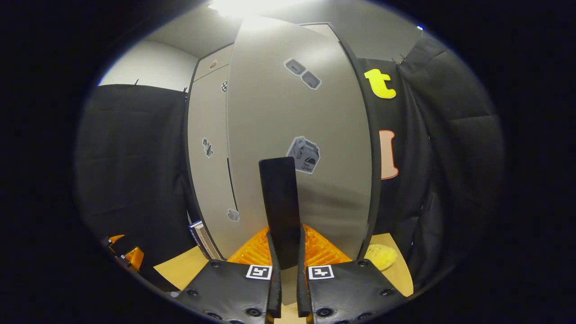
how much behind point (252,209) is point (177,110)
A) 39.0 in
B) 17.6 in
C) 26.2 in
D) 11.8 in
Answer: D
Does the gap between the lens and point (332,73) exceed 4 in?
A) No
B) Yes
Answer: B
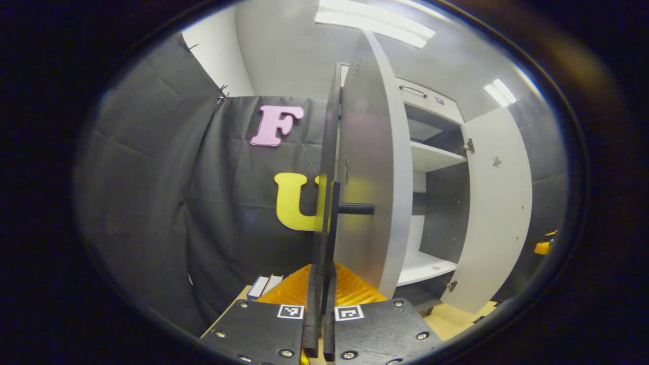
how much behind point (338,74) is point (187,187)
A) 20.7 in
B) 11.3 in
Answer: B
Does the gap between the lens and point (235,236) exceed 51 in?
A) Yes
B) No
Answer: B
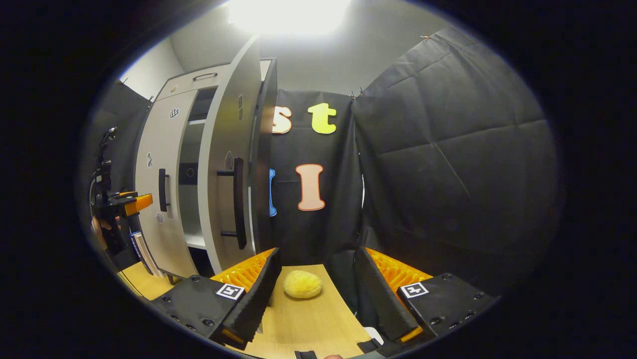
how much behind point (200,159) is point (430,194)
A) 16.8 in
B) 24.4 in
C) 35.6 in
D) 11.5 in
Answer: D
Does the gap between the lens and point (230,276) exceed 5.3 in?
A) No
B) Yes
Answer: A
